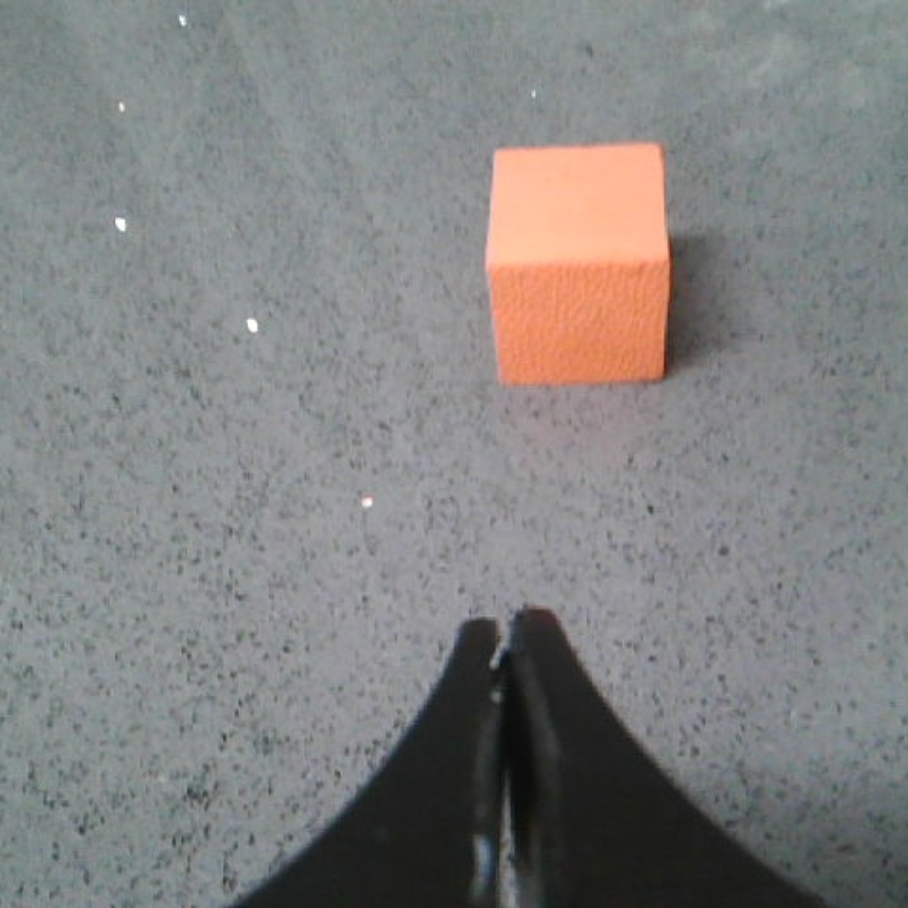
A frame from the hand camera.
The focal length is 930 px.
Left or right: where is the orange foam cube at <581, 263> relative to the jaws?
Answer:
right
In the wrist cam, what up/down offset separates the end effector's pointing axis from the orange foam cube at <581, 263>? A rough figure will do. Spell it out.
Answer:
up by seventeen millimetres
The orange foam cube at <581, 263> — how far ahead of the fingertips along the approach axis? A rough figure will do. Spell it out.
Answer:
one hundred ninety-nine millimetres
